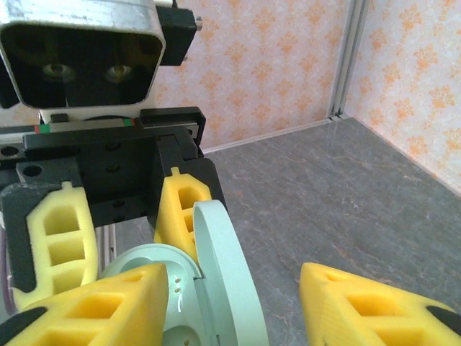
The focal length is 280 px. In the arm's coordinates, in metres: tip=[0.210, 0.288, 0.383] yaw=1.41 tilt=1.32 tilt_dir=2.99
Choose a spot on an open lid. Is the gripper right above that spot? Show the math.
Open lid: at (224, 274)
Where the gripper would land: (234, 276)
Offset right in the picture ≈ -0.002 m
Offset up in the picture ≈ -0.008 m
Picture right, in the arm's axes = (cos(yaw), sin(yaw)) = (cos(1.41), sin(1.41)) = (0.160, 0.987)
Picture up, in the arm's axes = (-sin(yaw), cos(yaw)) = (-0.987, 0.160)
Move = offset right × picture right + offset up × picture up = -0.002 × (0.160, 0.987) + (-0.008) × (-0.987, 0.160) = (0.008, -0.003) m
New position = tip + move = (0.210, 0.288) + (0.008, -0.003) = (0.218, 0.285) m
Length of the move = √(0.008² + (-0.003)²) = 0.009 m
Lined up (within 0.02 m)? 0.009 < 0.02, so yes
